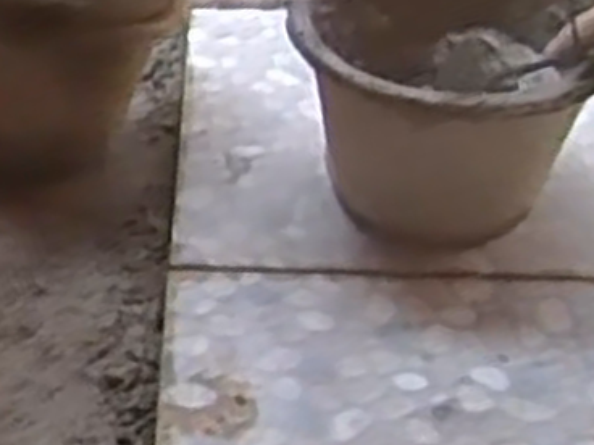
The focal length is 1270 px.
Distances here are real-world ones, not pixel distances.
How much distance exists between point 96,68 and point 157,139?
20.0 centimetres

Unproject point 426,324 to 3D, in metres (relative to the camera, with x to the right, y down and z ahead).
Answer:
(0.086, 0.069, 0.882)

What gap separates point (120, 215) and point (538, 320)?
32.8 cm

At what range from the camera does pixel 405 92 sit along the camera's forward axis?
0.85m

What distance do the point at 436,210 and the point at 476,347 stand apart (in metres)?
0.19

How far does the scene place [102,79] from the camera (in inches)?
34.80

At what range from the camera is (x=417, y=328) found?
2.888 feet

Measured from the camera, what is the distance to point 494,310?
90.8 centimetres

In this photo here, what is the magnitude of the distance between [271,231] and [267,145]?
0.12 metres

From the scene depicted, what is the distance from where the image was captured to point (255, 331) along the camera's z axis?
879mm

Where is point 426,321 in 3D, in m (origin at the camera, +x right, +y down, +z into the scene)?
(0.087, 0.068, 0.889)

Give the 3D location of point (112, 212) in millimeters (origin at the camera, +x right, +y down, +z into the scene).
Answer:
(-148, -8, 1010)

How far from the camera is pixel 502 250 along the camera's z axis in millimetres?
994

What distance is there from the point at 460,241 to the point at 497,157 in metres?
0.07

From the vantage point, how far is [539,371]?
0.86m

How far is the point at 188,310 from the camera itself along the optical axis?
887 millimetres

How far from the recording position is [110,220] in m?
1.00

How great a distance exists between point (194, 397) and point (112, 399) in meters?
0.07
